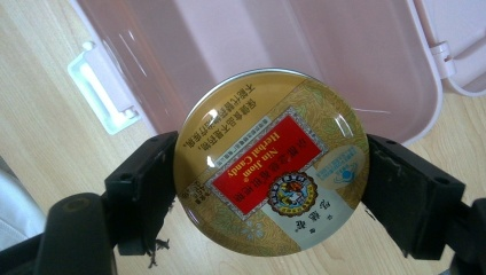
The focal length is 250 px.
How wide is the round herbal candy tin near <271, 162>, so I know how far to open the claw? Use mm.

Just about 65 millimetres.

Need depth of the round herbal candy tin near <271, 162> from the camera. Use mm.

Roughly 81 millimetres from the viewpoint.

